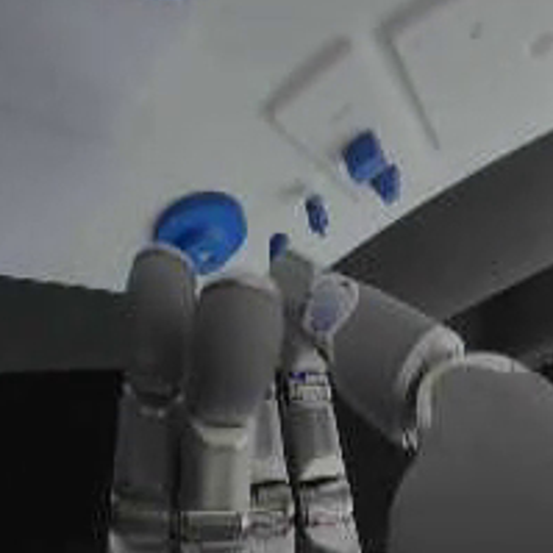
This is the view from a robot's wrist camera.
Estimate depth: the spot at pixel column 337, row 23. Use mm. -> 165 mm
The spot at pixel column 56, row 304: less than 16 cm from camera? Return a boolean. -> false
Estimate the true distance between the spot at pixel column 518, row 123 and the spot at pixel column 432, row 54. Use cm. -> 11.2 cm
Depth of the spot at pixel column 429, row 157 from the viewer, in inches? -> 10.3 in
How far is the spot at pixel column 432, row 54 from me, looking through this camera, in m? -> 0.186 m
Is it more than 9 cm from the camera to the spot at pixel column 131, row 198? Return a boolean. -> true
